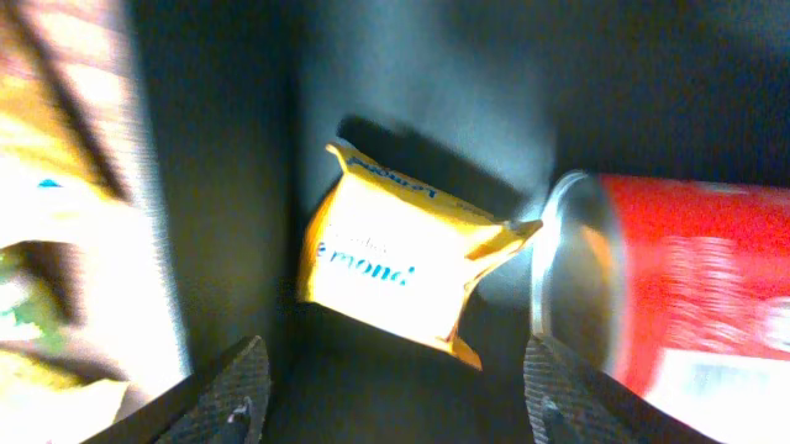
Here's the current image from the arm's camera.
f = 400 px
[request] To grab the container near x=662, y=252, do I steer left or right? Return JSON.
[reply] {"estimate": "right"}
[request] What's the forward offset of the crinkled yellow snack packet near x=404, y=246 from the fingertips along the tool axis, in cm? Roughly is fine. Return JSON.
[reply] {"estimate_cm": 4}
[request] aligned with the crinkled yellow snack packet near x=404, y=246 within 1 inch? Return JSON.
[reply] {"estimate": true}
